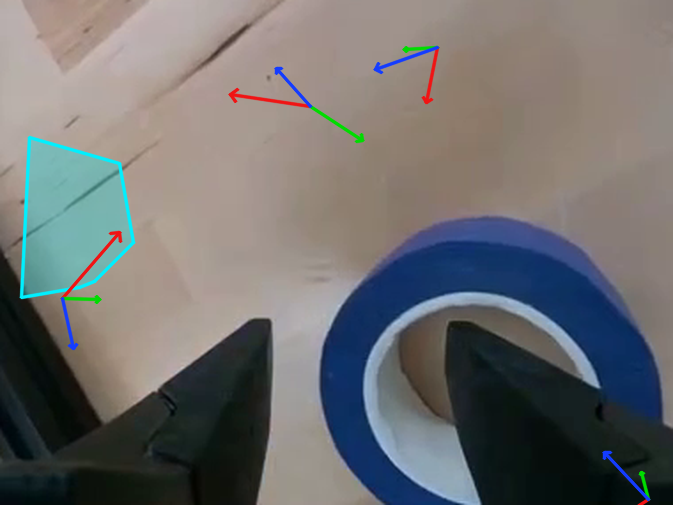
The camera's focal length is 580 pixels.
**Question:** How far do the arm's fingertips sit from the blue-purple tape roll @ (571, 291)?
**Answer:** about 39mm

